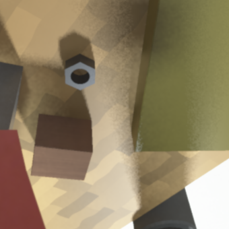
Ranking point [81, 186] and the box at [221, 44] by distance from the camera, which comes out farther?
=> Point [81, 186]
Is point [141, 156] further back in the scene than the nut at [79, 79]?
=> Yes
If I'm looking through this camera, how far away is point [133, 156]?
=> ~37.4 cm
Estimate depth: point [217, 13].
=> ~22.6 cm
Point [185, 8] is how far from the camera?
=> ~22.2 cm
